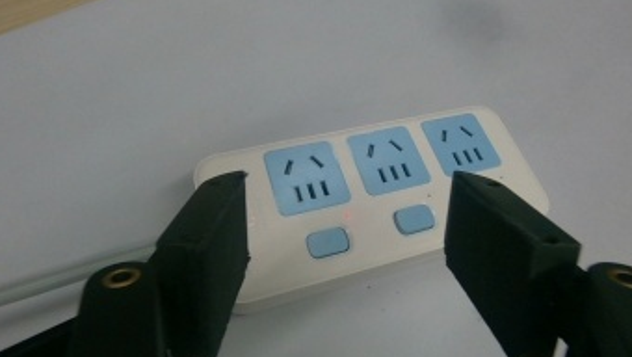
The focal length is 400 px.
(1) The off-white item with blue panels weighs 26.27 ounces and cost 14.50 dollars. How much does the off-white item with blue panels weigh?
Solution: 26.27 ounces
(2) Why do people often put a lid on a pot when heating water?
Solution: A lid keeps heat in, so the water boils sooner.
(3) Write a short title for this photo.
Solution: Power strip between gripper fingers
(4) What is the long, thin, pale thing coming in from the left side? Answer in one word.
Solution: Cord
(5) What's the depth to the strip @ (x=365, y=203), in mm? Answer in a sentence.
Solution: The strip @ (x=365, y=203) lies at roughly 185 mm from the camera.
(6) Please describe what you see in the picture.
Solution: A white power strip with three blue outlets and two blue switches lies on a pale surface, with dark gripper fingers on either side of it.
